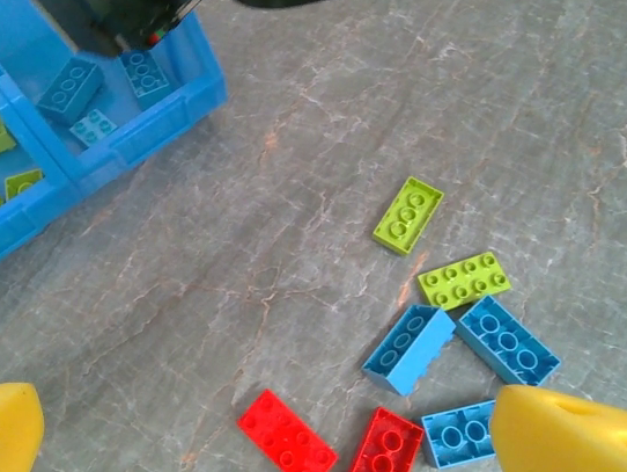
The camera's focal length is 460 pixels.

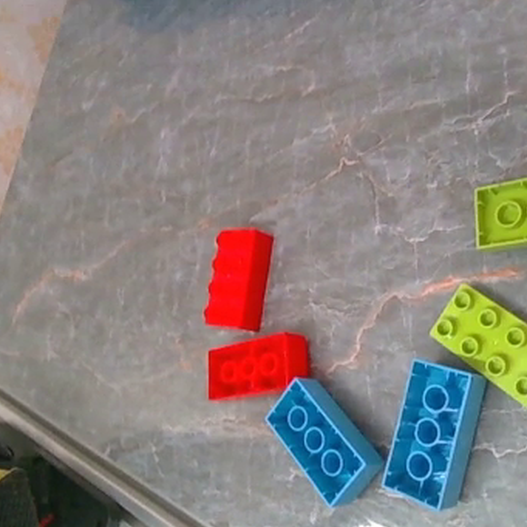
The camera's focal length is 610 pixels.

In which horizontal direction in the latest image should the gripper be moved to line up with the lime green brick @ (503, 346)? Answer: Right
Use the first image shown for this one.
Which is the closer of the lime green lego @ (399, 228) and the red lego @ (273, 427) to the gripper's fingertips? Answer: The red lego
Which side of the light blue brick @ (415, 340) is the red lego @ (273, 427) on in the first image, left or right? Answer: Left
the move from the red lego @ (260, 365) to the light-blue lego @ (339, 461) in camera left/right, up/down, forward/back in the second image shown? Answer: 4.5 centimeters to the right, then 4.5 centimeters down, then 3.6 centimeters back
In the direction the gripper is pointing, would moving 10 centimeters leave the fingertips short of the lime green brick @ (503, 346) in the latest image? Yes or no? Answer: Yes
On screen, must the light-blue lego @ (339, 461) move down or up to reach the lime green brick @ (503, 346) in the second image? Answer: Up
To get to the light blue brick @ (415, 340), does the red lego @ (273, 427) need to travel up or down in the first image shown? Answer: Up
